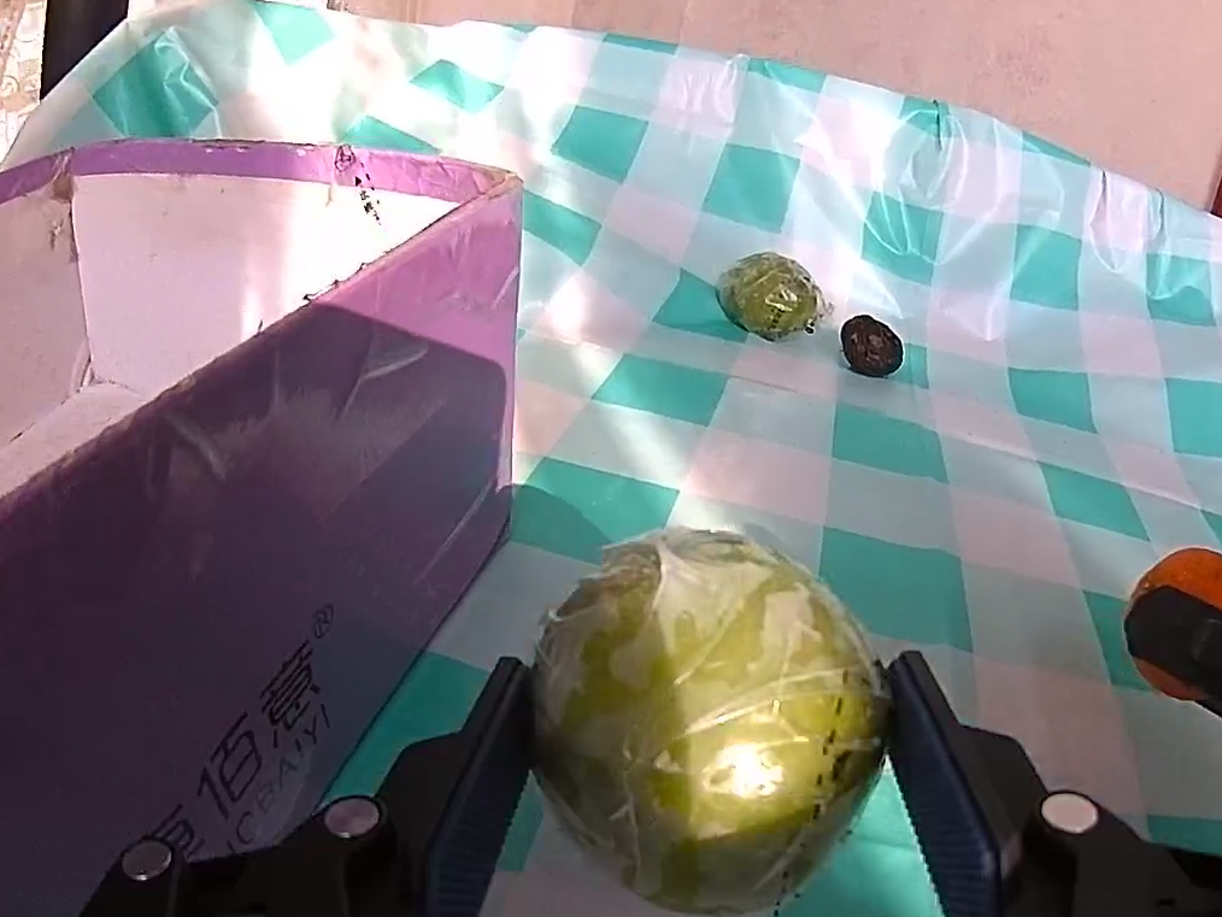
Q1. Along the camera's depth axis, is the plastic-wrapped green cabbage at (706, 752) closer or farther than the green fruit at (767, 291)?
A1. Closer

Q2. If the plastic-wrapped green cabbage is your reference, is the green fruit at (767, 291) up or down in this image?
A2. Up

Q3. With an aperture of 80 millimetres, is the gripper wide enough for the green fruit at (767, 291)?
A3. Yes

